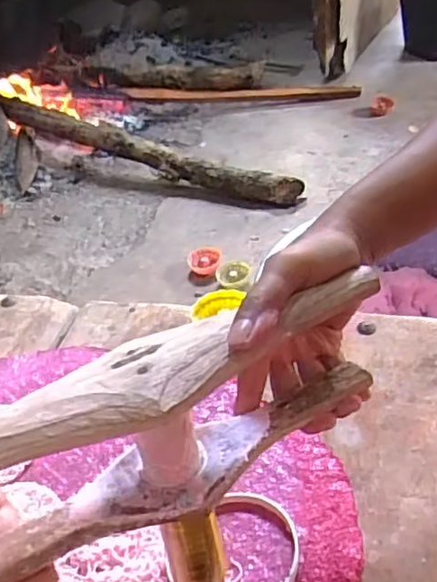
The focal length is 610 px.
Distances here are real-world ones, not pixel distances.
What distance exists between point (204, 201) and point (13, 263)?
1.369ft

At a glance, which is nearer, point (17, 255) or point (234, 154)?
point (17, 255)

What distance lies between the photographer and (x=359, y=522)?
0.423 m

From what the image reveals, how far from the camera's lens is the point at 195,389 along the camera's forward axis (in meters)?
0.303

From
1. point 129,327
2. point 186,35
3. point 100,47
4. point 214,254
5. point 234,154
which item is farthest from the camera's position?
point 186,35

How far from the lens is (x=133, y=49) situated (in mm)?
1835

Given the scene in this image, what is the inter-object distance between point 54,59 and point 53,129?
271 mm

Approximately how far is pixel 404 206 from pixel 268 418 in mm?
164

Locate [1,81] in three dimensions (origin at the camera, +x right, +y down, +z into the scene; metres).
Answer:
(-0.546, -0.532, 1.618)

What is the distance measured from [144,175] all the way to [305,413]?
119.8cm

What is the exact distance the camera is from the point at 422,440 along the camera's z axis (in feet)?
1.532

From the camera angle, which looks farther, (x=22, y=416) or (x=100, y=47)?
(x=100, y=47)

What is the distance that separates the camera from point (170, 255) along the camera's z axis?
1.230 metres

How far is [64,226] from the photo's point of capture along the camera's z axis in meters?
1.384

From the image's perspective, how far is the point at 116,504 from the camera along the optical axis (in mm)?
329

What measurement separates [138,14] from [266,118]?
579 millimetres

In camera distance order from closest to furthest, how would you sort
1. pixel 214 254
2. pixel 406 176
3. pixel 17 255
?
1. pixel 406 176
2. pixel 214 254
3. pixel 17 255

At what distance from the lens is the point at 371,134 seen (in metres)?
1.481

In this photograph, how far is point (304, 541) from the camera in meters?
0.416

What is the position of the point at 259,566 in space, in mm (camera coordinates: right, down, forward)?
(28, 185, 407)

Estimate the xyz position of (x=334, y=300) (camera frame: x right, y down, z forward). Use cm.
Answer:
(6.7, 0.6, 34.5)

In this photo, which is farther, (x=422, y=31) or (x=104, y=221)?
(x=422, y=31)

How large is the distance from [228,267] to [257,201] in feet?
0.783
